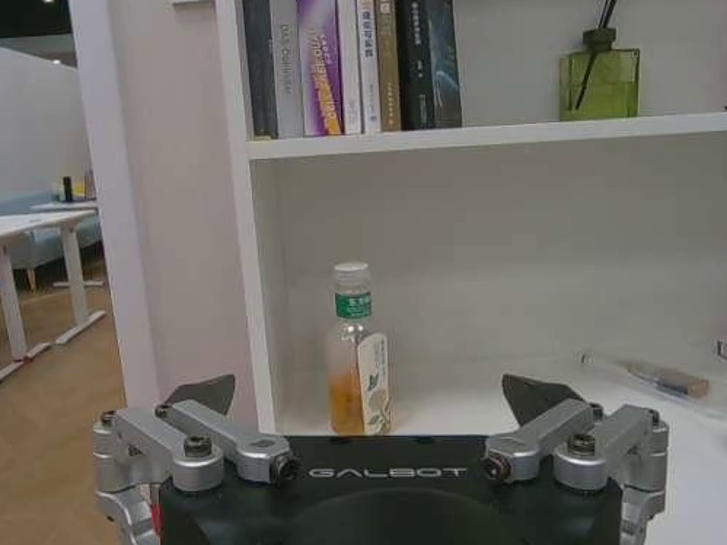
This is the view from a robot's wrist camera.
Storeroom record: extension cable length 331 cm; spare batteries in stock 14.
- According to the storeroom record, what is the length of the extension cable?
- 331 cm
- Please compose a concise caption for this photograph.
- A robotic gripper is positioned before a white shelving unit holding books and a few other items.
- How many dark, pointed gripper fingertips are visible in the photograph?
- There are two dark, pointed gripper fingertips visible.
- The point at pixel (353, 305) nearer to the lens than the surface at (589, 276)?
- yes
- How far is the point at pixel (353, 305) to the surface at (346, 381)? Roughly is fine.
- 87 millimeters
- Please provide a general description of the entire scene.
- A robotic gripper faces a white shelving unit, with a row of books and a green container on the upper shelf. A partly filled bottle of orange liquid stands on the surface below, with a slender object lying to the right. White tables and a wooden floor are visible in the background on the left.
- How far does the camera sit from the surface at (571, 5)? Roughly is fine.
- 765 millimeters
